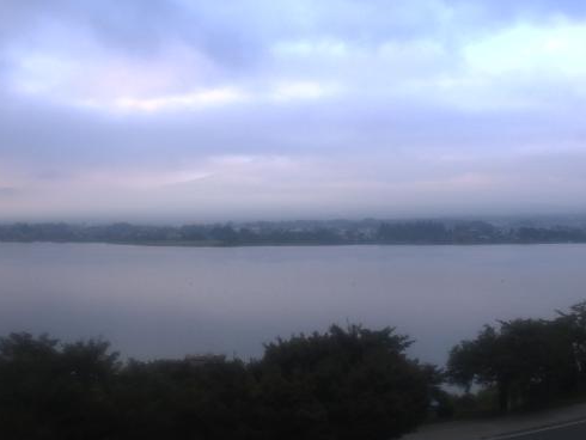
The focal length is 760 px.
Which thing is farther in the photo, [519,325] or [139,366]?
[519,325]

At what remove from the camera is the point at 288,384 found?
11087mm

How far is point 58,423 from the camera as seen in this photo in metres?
9.76

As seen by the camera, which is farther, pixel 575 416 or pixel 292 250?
pixel 292 250

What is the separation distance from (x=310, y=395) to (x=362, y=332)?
2.33 metres

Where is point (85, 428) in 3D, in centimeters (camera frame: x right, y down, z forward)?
(-264, 265, 989)

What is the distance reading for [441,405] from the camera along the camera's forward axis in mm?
18286

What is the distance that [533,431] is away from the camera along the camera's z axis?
16854 millimetres

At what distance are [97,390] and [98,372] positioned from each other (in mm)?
361

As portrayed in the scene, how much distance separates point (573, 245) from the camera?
178ft

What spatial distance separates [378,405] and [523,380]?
1045 cm

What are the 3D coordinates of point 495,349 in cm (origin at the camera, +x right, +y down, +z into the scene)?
(536, 343, 2009)

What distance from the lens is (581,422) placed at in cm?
1723

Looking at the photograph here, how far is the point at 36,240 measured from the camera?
29827 millimetres

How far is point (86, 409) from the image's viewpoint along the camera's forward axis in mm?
9855

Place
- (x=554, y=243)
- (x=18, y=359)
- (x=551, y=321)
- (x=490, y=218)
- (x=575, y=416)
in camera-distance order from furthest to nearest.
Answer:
(x=490, y=218) → (x=554, y=243) → (x=551, y=321) → (x=575, y=416) → (x=18, y=359)

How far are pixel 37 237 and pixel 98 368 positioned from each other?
815 inches

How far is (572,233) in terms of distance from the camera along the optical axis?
50393 millimetres

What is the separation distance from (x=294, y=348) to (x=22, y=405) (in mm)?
4411

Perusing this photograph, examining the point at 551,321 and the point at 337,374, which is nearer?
the point at 337,374

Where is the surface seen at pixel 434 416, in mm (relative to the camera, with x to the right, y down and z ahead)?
(3530, 4895, 19018)

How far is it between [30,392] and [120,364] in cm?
160

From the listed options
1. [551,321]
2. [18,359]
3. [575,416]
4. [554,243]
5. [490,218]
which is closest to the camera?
[18,359]
